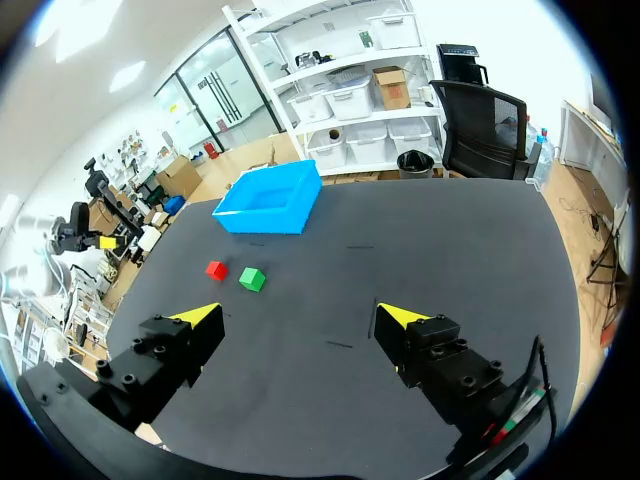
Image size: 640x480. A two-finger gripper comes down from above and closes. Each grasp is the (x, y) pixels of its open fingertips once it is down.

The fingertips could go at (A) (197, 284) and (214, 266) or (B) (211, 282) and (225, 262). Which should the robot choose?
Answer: B

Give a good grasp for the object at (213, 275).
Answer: [[210, 282], [227, 262]]

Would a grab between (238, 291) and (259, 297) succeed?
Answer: No

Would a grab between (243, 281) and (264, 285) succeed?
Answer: Yes

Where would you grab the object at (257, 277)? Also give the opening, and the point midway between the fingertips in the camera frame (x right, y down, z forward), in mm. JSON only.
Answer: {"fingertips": [[248, 299], [261, 265]], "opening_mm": 73, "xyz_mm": [-97, 87, 366]}

